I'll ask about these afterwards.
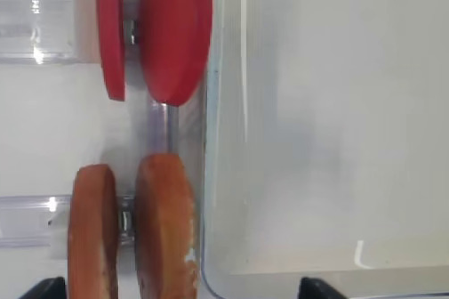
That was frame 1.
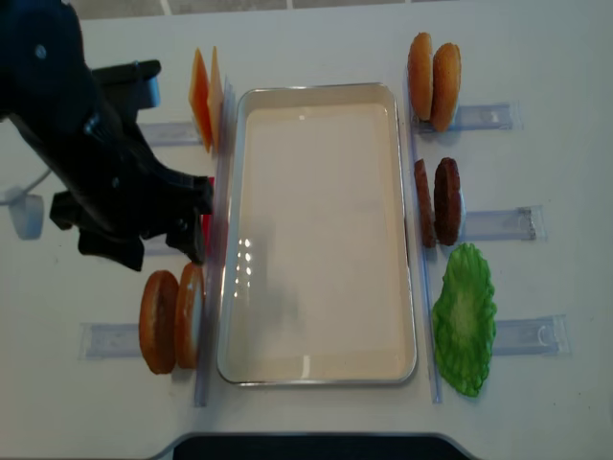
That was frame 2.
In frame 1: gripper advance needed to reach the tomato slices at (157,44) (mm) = 120
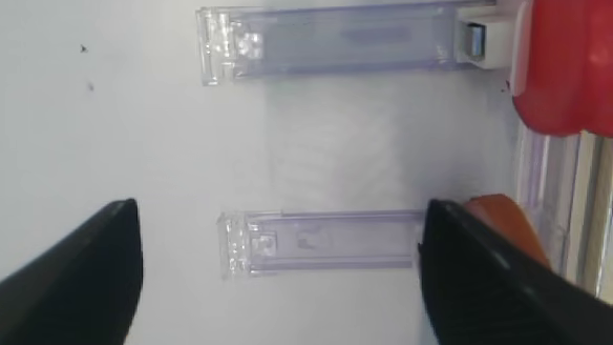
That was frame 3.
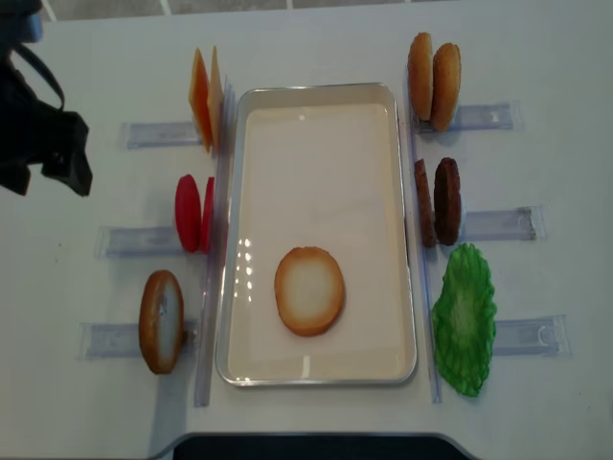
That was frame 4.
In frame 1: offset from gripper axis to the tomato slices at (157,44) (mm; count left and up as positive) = +10, +60
